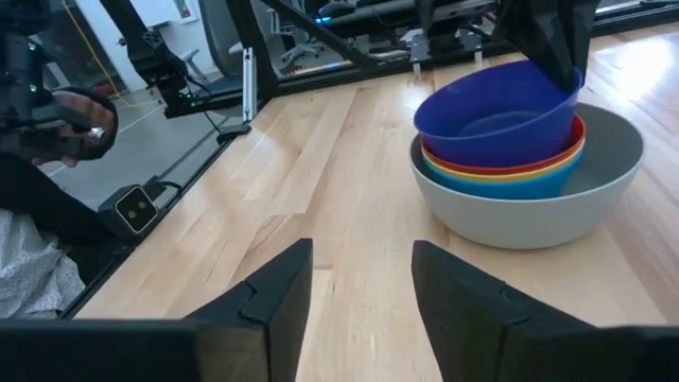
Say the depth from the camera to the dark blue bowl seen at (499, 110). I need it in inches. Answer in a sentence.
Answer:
The estimated depth of the dark blue bowl seen at (499, 110) from the camera is 12.0 in.
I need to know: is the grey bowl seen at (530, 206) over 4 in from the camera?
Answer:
yep
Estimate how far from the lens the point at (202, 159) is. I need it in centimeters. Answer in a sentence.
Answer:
The point at (202, 159) appears at a camera distance of 55.0 cm.
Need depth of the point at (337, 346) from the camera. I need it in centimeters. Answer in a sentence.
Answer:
The point at (337, 346) is at a depth of 22.3 cm.
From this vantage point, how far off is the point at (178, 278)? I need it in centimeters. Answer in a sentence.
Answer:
The distance between the lens and the point at (178, 278) is 31.8 cm.
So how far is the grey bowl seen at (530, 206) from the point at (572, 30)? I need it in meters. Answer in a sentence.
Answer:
Measured in 3D, the distance from the grey bowl seen at (530, 206) to the point at (572, 30) is 0.136 m.
